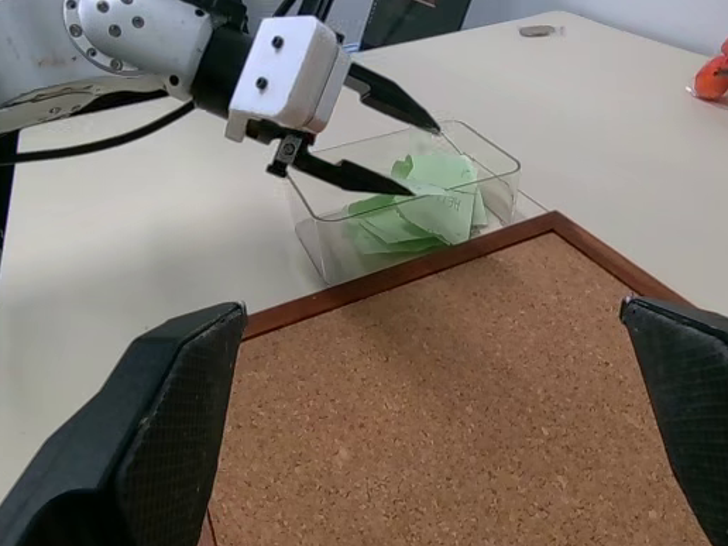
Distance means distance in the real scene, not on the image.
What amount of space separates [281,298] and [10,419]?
6.38 inches

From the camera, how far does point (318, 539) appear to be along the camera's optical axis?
221 mm

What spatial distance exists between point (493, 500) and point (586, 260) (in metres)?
0.18

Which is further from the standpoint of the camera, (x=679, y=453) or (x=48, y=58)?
(x=48, y=58)

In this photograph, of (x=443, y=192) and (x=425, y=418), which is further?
(x=443, y=192)

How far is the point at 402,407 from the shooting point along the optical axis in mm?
269

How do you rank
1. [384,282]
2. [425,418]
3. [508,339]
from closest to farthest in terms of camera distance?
[425,418]
[508,339]
[384,282]

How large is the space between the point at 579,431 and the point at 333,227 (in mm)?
189

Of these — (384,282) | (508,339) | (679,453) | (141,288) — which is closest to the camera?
(679,453)

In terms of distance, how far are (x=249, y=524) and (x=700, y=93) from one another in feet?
1.93

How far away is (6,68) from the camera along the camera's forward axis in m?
0.28

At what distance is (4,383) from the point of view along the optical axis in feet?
1.07

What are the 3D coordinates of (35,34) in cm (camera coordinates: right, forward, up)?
(-16.3, 27.7, 11.9)

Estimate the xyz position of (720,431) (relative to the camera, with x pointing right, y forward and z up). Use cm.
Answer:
(4.8, 7.2, -2.1)

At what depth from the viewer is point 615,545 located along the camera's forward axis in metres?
0.21

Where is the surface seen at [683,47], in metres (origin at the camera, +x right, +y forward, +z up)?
(0.411, 0.691, 0.291)

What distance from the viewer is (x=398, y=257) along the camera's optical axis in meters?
0.38

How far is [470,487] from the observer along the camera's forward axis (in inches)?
9.17

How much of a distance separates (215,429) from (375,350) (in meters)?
0.22

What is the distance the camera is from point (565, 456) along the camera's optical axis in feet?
0.79

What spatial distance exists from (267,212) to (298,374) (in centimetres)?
19.1

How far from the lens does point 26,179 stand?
1.753ft

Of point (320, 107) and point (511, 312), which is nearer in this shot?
point (320, 107)
